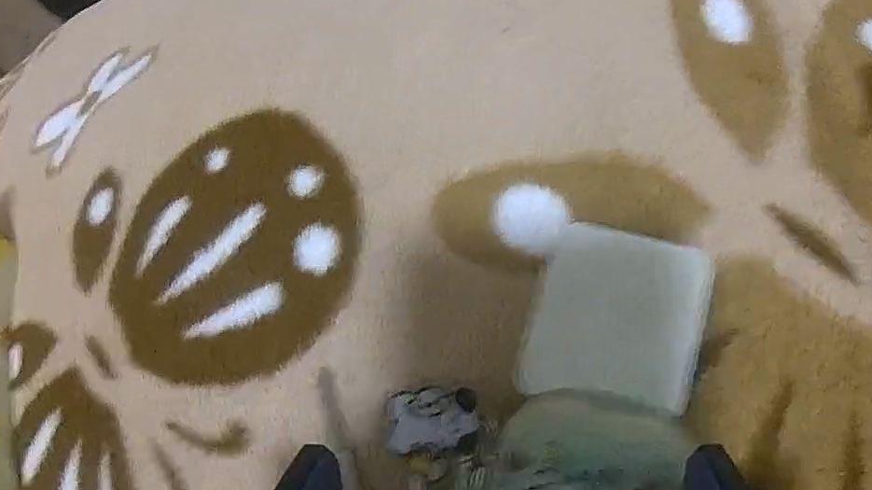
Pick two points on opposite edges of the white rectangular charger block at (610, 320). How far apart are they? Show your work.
Actual size ≈ 4.6 cm
Edge pixels: (534, 304), (700, 339)
Size in pixels = √((700 - 534)² + (339 - 304)²) = 170 px
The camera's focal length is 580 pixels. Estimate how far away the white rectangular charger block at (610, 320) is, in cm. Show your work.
Depth = focal length × actual size / size in pixels = 580 × 4.6 / 170 = 15.7 cm
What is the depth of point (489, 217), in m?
0.19
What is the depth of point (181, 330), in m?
0.19
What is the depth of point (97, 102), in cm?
25.1
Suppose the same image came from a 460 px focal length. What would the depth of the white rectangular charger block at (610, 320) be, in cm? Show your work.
Depth = focal length × actual size / size in pixels = 460 × 4.6 / 170 = 12.4 cm
